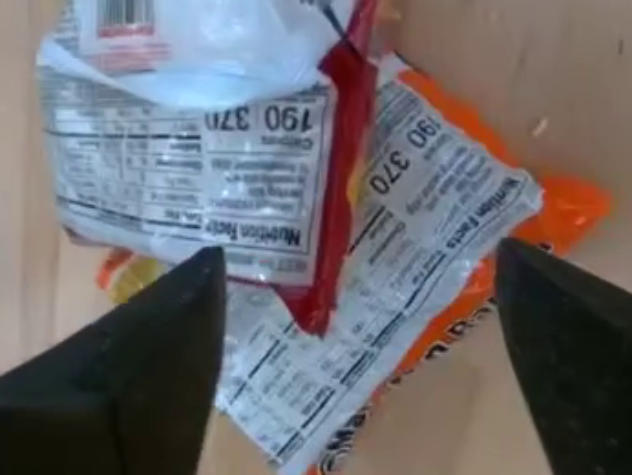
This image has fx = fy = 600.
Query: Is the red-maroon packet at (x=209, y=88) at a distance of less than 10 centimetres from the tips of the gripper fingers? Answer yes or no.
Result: Yes.
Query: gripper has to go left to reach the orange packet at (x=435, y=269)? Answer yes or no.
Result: No.
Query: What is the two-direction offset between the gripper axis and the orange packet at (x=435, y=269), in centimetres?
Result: right 2.5; down 2.3
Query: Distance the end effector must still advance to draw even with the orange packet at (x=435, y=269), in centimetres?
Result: 4.6
